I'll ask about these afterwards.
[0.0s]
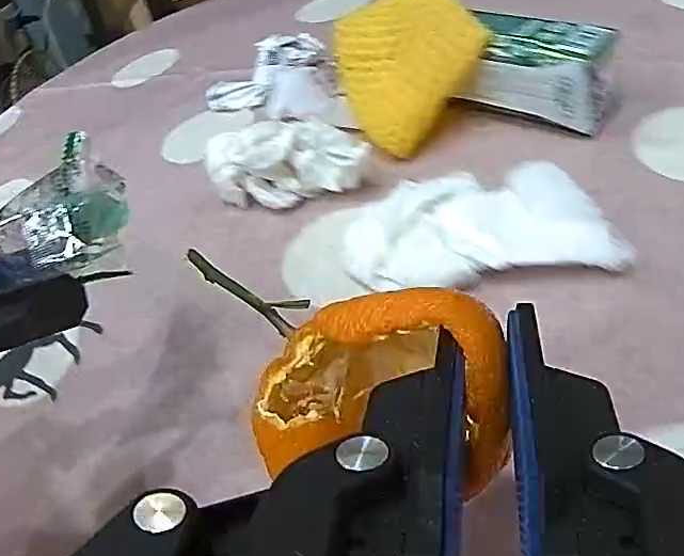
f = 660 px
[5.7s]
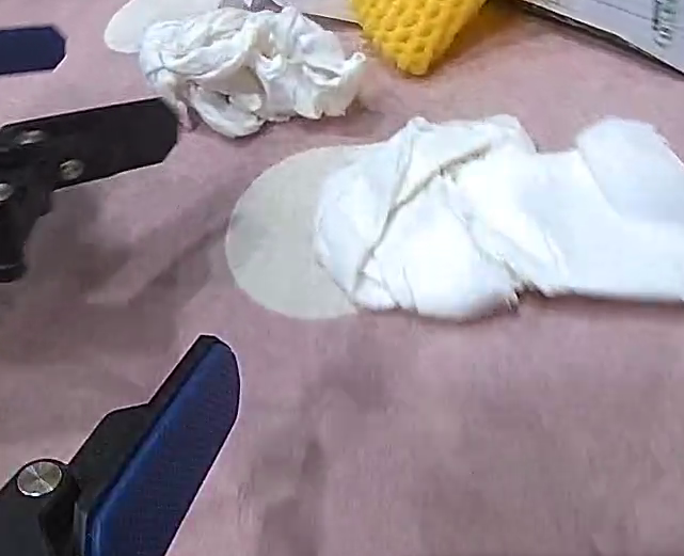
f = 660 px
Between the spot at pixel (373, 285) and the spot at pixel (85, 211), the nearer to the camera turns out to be the spot at pixel (373, 285).
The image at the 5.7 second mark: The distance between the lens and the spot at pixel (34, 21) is 358 millimetres.
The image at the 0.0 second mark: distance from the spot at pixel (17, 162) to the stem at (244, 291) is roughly 328 millimetres
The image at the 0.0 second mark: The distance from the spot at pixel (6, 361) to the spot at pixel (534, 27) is 347 millimetres.
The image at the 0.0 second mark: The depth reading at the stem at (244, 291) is 314 millimetres.
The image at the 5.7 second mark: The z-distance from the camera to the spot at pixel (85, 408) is 193 millimetres.
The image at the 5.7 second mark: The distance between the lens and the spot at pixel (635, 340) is 160 millimetres.
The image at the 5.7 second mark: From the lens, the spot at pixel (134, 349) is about 201 millimetres away.
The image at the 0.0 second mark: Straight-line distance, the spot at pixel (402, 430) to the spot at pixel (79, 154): 187 millimetres.
